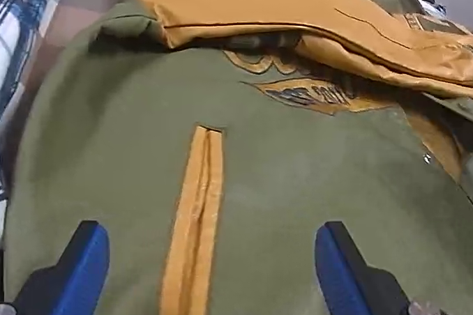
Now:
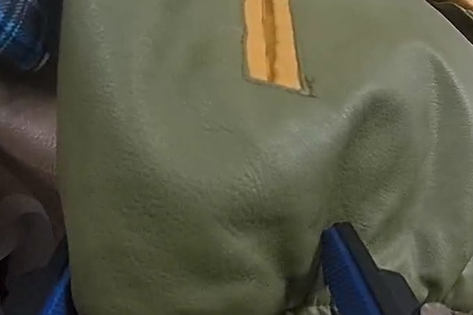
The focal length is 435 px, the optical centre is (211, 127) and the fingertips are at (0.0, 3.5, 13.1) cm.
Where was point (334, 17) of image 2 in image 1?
[257, 258]
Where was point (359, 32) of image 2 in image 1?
[283, 272]
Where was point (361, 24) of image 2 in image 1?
[287, 253]
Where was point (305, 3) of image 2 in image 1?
[228, 250]
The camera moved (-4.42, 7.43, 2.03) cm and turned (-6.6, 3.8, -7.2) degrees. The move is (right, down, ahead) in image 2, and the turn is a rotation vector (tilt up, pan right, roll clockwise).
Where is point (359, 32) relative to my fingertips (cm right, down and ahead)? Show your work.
Match in image 1: (283, 272)
Lens distortion: significant, but it mostly cancels in the depth
Without the rotation = (283, 272) rotated by (6.6, -3.8, 7.2) degrees = (237, 223)
Parallax in y = 223 - 32 = 191 px
Pixels from centre = 223 - 127 = 96 px
Depth = (focal length * move down - pixels from centre * move ahead) / parallax = (435 * 7.43 - 96 * 2.03) / 191 = (3232.05 - 194.88) / 191 = 3037.17 / 191 = 15.9 cm
Right of the camera ≈ 5.7 cm
Down from the camera ≈ -3.7 cm
Offset = (right, down, depth) - fingertips = (5.7, -3.7, 15.9) - (0.0, 3.5, 13.1) = (5.7, -7.2, 2.8) cm
Between the fingers? no
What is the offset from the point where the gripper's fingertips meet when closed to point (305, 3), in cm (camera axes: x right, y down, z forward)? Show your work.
Match in image 1: (228, 250)
Lens distortion: small
Without the rotation = (228, 250) rotated by (6.6, -3.8, 7.2) degrees = (187, 197)
Parallax in y = 197 - 3 = 194 px
Pixels from centre = 197 - 127 = 70 px
Depth = (focal length * move down - pixels from centre * move ahead) / parallax = (435 * 7.43 - 70 * 2.03) / 194 = (3232.05 - 142.1) / 194 = 3089.95 / 194 = 15.9 cm
Right of the camera ≈ 3.6 cm
Down from the camera ≈ -4.8 cm
Offset = (right, down, depth) - fingertips = (3.6, -4.8, 15.9) - (0.0, 3.5, 13.1) = (3.6, -8.3, 2.8) cm
Between the fingers? no
